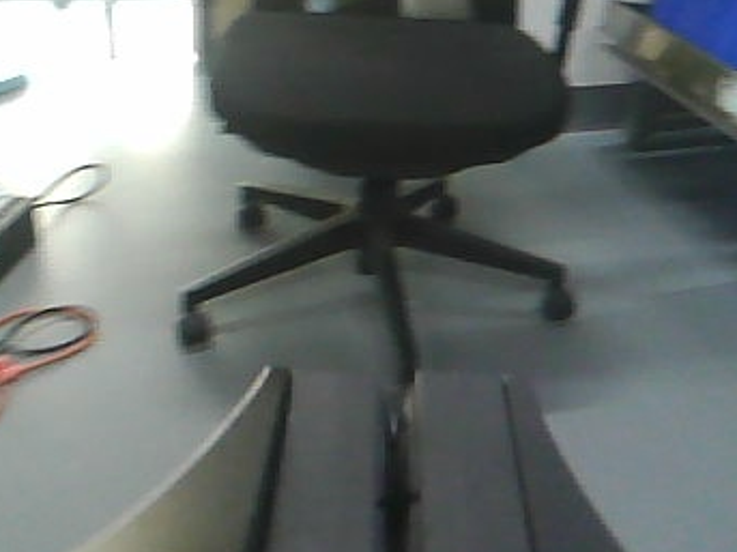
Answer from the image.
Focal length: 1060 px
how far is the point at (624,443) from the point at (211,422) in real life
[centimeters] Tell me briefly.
The straight-line distance between the point at (211,422) and the point at (624,443) is 58.2 cm.
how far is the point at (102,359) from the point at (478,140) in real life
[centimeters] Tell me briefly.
The straight-line distance between the point at (478,140) and the point at (102,359) is 67.1 cm.
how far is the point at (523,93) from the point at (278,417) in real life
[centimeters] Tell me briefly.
The straight-line distance between the point at (278,417) and the point at (523,93) is 138.9 cm.
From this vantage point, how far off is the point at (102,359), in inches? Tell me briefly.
In camera coordinates, the point at (102,359) has a depth of 63.8 in.
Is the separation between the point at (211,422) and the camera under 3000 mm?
yes
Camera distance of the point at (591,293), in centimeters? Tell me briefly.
From the viewpoint of this photo, the point at (591,293) is 185.2 cm away.
